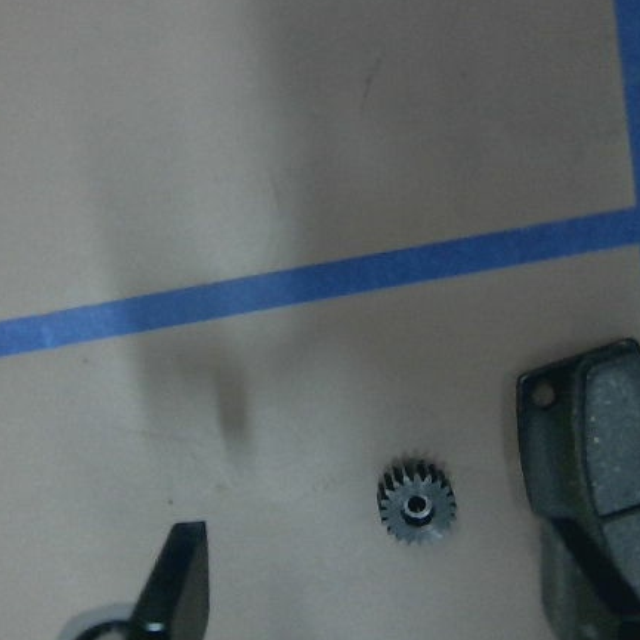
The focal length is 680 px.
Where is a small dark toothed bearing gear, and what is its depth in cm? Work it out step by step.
Pixel: (414, 491)
Opposite edges: (416, 460), (416, 541)
Size in the image = 541 - 460 = 81 px
Real size ≈ 2.4 cm
Distance = focal length × real size / size in the image = 680 × 2.4 / 81 = 20.1 cm
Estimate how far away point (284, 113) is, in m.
0.184
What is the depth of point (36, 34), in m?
0.180
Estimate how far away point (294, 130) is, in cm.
18.4
